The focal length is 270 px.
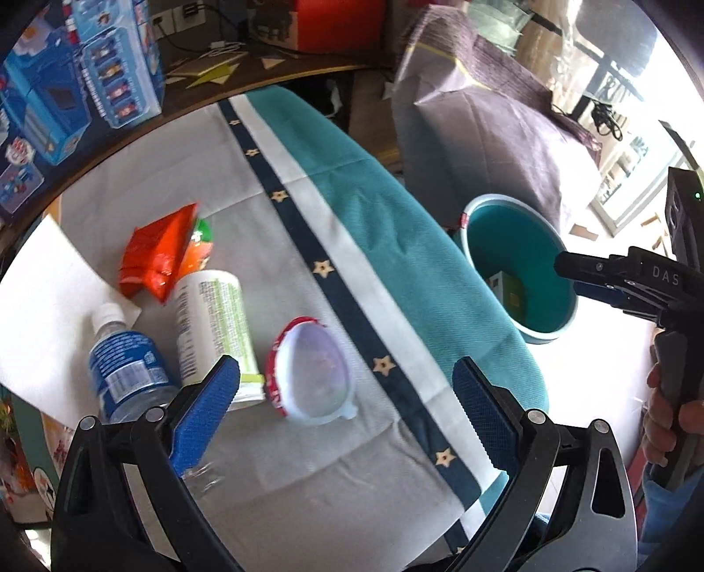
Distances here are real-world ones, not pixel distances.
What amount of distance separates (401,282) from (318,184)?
0.130m

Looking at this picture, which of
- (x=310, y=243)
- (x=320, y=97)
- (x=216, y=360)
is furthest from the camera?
(x=320, y=97)

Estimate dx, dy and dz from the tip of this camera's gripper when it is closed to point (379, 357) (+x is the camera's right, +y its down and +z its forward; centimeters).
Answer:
(2.7, 1.9, 6.4)

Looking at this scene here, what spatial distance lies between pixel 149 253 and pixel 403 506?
0.269m

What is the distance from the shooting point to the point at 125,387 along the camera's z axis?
11.4 cm

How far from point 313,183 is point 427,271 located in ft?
0.466

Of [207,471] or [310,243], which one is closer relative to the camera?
[207,471]

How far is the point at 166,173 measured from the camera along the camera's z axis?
262mm

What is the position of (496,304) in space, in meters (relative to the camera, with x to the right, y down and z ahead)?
(0.141, 0.017, 0.221)

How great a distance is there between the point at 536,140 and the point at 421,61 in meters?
0.264

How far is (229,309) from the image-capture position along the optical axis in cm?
16.0

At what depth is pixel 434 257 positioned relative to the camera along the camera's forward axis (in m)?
0.235

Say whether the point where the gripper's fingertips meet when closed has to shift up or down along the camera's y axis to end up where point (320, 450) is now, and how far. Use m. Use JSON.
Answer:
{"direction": "down", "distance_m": 0.080}

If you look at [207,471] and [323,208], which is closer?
[207,471]

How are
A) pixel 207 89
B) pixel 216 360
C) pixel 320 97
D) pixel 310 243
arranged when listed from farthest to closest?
pixel 320 97 → pixel 207 89 → pixel 310 243 → pixel 216 360

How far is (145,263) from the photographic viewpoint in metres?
0.164

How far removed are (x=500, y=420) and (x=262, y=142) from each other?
1.131 feet

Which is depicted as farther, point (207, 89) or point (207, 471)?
point (207, 89)

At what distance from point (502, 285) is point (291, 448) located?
0.420 metres

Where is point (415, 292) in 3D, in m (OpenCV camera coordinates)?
(0.059, 0.006, 0.219)

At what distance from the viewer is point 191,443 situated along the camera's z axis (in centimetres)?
6.4

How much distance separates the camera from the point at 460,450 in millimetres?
166

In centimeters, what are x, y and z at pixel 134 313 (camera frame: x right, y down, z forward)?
(-18.8, 2.5, 18.9)

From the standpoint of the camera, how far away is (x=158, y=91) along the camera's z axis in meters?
0.280

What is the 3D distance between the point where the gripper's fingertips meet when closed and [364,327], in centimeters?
7.5

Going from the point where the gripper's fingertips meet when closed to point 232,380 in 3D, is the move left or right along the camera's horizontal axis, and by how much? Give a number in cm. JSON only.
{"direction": "left", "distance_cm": 4.6}

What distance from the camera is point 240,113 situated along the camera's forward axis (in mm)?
320
